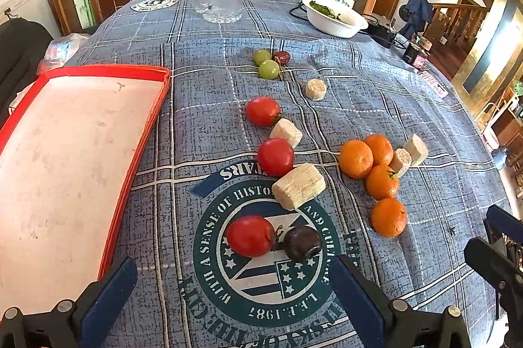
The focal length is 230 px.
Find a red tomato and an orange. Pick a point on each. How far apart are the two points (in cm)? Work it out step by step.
Red tomato: at (250, 235), depth ≈ 15.0 cm
Orange: at (355, 160), depth ≈ 18.4 cm
Gap in the image plane ≈ 11.4 cm
Depth gap = 18.4 − 15.0 = 3.4 cm
Distance = √(gap in the image plane² + depth gap²) = √(11.4² + 3.4²) = 11.9 cm
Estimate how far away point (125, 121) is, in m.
0.213
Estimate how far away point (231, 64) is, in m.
0.276
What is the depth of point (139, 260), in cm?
15.8
